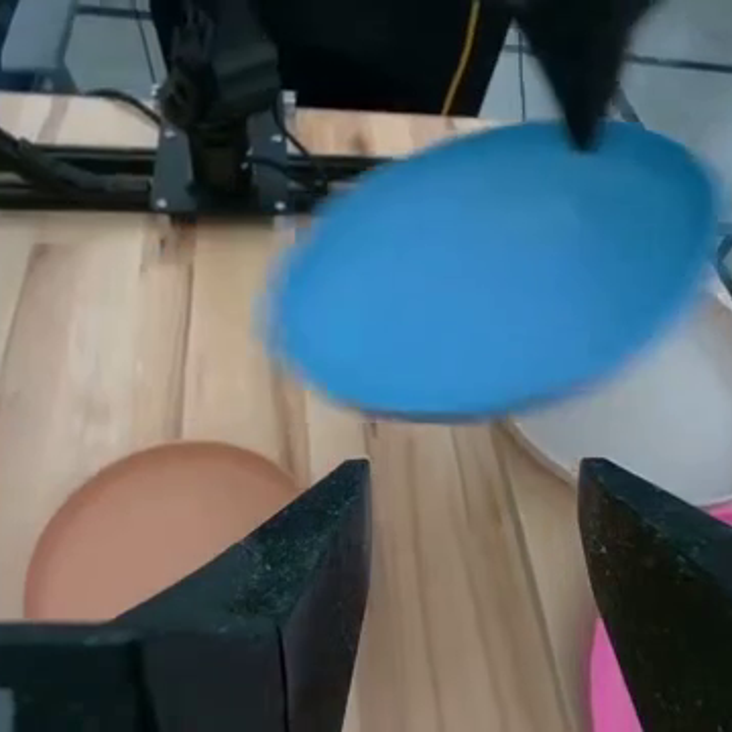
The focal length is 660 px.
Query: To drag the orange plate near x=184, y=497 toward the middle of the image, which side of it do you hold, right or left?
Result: right
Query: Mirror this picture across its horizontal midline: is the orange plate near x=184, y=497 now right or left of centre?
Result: left
